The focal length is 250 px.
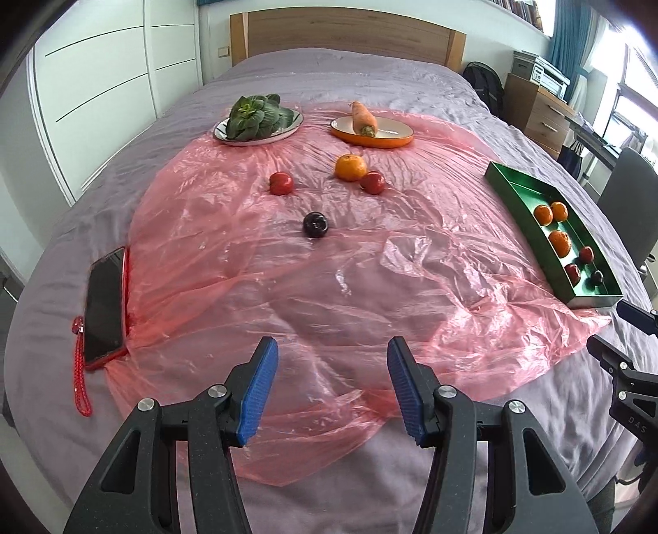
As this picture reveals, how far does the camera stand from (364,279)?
226 mm

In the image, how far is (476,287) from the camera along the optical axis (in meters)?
0.23

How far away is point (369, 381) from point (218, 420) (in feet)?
0.43

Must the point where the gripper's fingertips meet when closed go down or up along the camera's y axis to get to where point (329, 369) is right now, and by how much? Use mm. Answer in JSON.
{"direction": "down", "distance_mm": 34}

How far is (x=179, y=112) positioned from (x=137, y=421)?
2.876ft

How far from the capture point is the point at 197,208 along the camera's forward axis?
0.27 meters

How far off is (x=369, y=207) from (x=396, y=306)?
0.14 meters

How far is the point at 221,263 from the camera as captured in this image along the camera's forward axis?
23.2 centimetres

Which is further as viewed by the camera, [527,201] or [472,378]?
[527,201]

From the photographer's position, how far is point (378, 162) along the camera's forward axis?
36.5 cm

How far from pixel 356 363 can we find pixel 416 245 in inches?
5.53

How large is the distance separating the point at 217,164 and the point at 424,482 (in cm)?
44.7

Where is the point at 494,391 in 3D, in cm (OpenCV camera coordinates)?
(13.2, 9.1, 15.7)

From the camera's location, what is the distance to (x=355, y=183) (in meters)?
0.33

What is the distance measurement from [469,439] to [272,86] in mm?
1016

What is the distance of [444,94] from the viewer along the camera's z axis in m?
0.87

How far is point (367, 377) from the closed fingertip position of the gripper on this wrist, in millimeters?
66

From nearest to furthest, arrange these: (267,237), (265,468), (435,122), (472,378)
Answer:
(265,468) < (472,378) < (267,237) < (435,122)

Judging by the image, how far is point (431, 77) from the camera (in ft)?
3.16

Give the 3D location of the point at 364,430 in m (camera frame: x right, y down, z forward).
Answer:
(0.023, 0.103, 0.148)

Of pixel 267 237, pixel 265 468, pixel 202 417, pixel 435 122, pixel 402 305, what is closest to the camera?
pixel 202 417

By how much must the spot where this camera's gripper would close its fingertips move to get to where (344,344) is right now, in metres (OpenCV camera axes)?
(0.011, 0.017, 0.063)

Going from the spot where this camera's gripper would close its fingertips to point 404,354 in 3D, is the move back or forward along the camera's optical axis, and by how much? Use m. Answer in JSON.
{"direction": "back", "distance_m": 0.036}

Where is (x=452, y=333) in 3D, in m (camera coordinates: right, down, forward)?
(0.106, 0.048, 0.197)

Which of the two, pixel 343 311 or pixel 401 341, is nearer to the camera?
pixel 401 341

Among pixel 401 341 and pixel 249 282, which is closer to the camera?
pixel 401 341

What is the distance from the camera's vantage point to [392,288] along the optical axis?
0.22 meters
